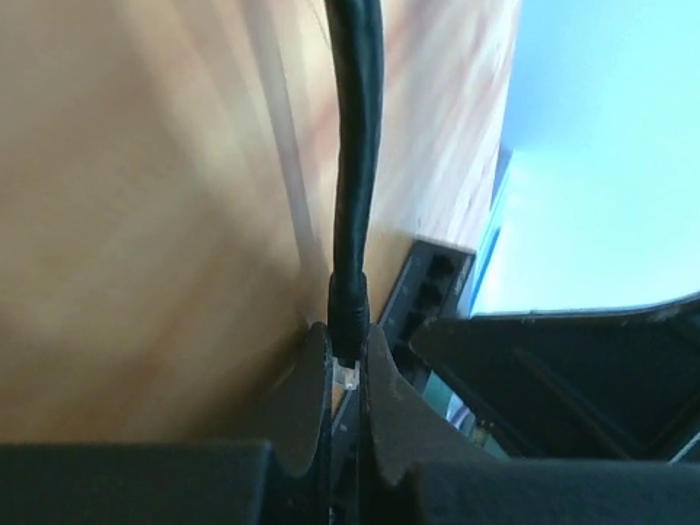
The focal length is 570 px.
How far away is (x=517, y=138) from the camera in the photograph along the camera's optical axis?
1.527 ft

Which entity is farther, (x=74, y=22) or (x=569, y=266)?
(x=569, y=266)

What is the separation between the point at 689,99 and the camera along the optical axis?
0.384m

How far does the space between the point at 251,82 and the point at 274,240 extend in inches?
1.32

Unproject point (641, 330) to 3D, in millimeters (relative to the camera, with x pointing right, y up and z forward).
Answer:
(79, -19, 153)

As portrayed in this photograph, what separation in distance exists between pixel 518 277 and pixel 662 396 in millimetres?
476

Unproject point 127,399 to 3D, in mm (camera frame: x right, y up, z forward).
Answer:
(-32, -20, 82)

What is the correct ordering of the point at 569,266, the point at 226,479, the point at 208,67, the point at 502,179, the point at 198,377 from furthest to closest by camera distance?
the point at 569,266, the point at 502,179, the point at 198,377, the point at 208,67, the point at 226,479

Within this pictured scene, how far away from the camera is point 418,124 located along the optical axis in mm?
188

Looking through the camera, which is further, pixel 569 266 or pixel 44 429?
pixel 569 266

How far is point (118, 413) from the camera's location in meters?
0.082

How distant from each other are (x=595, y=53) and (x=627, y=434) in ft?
1.017

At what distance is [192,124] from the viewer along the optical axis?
0.079 m

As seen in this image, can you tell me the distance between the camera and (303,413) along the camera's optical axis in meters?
0.089

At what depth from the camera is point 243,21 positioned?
83 mm

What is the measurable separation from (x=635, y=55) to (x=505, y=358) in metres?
0.297

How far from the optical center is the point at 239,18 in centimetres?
8.2

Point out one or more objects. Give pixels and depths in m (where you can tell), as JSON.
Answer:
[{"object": "switch", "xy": [435, 290], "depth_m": 0.218}, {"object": "clear plug", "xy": [344, 377]}]
